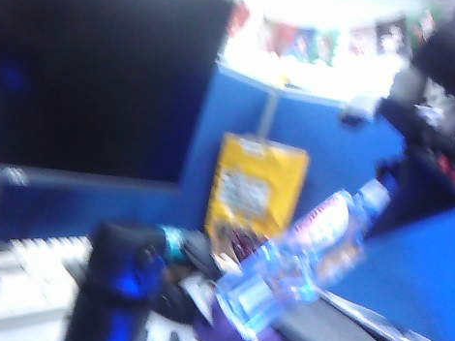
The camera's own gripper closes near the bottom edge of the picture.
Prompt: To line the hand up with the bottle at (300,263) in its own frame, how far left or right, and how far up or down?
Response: Shift 9.4 cm to the right and 18.7 cm down.

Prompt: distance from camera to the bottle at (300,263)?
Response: About 38.9 cm.

